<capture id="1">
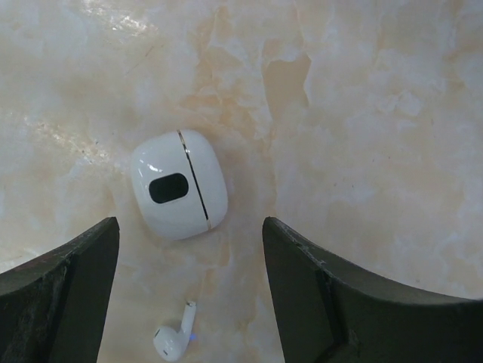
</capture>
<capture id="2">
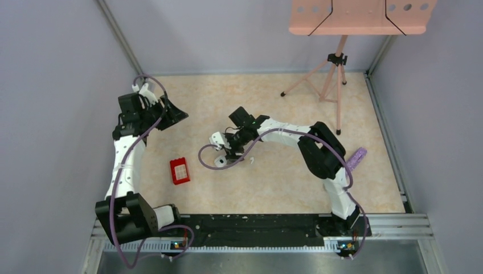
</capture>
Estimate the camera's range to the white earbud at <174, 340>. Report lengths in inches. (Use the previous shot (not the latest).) 6.7 inches
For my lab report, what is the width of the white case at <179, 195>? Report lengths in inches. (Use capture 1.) 1.7 inches
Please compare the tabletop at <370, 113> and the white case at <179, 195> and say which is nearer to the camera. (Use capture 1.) The white case
